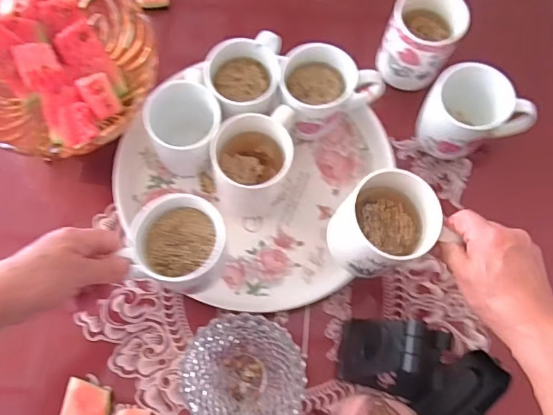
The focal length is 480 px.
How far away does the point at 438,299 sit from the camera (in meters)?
0.538

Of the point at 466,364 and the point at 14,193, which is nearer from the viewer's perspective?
the point at 466,364

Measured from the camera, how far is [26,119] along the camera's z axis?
0.549 meters

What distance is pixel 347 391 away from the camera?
19.28 inches

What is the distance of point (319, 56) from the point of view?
0.547 m

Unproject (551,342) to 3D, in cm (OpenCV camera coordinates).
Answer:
(19.5, 9.8, 35.1)

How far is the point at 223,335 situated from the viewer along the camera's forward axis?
0.490m

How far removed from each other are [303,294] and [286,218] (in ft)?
0.297

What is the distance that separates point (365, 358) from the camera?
1.472 feet

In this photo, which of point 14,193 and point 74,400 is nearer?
point 74,400

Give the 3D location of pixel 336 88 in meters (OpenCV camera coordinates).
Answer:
(0.064, -0.126, 0.555)

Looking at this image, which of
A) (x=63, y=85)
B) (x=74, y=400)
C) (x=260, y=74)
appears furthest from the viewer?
(x=260, y=74)

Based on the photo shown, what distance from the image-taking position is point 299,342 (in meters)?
0.507

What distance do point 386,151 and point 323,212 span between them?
0.320 ft

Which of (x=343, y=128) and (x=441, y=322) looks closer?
(x=441, y=322)

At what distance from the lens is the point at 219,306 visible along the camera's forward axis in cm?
51.0

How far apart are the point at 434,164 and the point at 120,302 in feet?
1.299

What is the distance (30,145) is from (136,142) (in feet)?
0.375

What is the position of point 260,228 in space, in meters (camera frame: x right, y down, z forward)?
(-0.020, 0.026, 0.551)

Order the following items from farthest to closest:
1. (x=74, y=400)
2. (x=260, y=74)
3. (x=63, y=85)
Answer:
1. (x=260, y=74)
2. (x=63, y=85)
3. (x=74, y=400)

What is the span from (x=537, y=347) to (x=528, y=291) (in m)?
0.042

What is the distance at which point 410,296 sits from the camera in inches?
21.00

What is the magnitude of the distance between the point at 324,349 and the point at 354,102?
288mm
